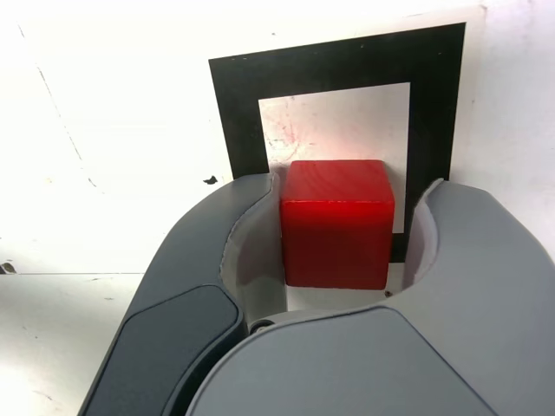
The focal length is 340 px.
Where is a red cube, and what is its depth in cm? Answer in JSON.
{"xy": [338, 203], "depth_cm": 11.6}
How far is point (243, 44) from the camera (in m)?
0.13
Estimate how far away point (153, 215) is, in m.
0.18
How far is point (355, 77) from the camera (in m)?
0.13
